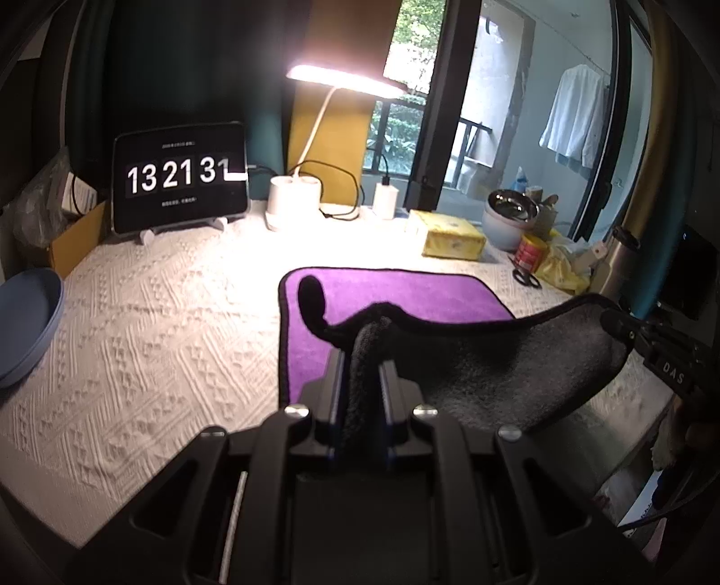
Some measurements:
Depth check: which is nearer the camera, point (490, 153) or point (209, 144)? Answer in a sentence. Of point (209, 144) and point (490, 153), the one nearer the lens is point (209, 144).
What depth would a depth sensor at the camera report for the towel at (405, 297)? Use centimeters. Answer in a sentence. From the look of it, the towel at (405, 297) is 33.7 centimeters from the camera.
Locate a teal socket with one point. There isn't a teal socket in this view.
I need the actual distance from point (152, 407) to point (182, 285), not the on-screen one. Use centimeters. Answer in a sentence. The estimated distance from point (182, 285) to point (152, 407) is 16.4 centimeters.
